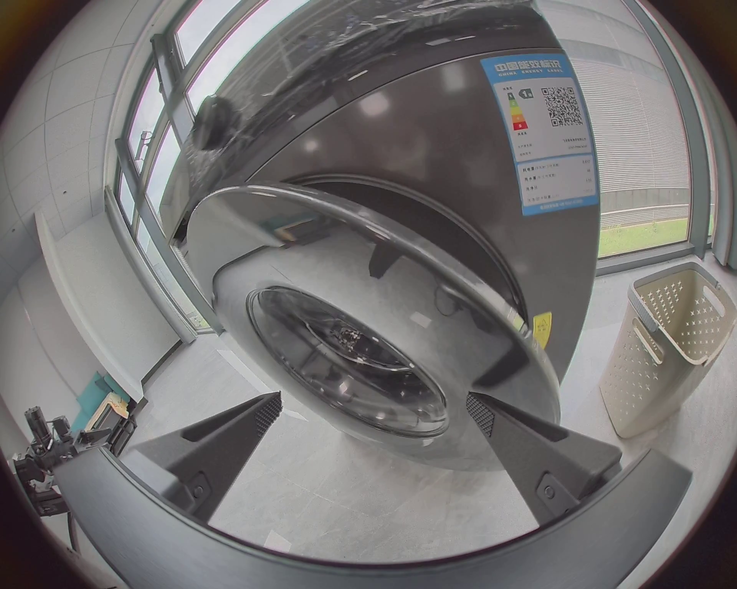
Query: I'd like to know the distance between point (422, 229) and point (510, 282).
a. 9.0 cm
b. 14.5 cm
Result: a
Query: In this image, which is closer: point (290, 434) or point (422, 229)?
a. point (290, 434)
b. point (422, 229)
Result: b
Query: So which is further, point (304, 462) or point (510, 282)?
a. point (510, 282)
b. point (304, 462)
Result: b
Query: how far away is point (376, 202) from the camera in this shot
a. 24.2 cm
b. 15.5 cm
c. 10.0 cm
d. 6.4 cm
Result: b
